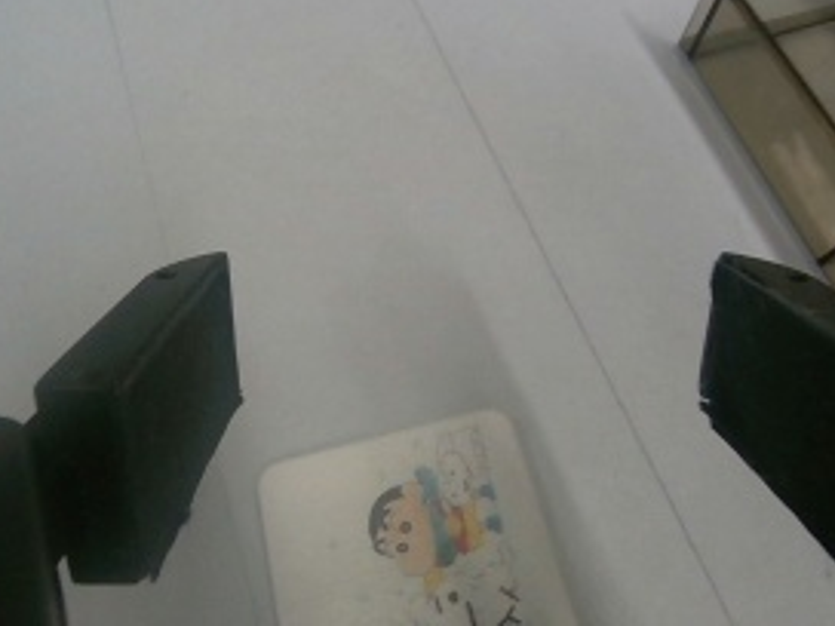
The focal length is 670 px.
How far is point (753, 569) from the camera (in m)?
0.14
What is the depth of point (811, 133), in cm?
16.0
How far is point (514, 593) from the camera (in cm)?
13.3
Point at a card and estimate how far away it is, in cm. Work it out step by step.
Location: (409, 541)
Endpoints: (272, 557), (542, 516)
Apparent size = sqrt((542 - 272)^2 + (557 - 516)^2) = 273 px
Physical size: about 5.7 cm
Depth = focal length * physical size / apparent size = 670 * 5.7 / 273 = 14.0 cm
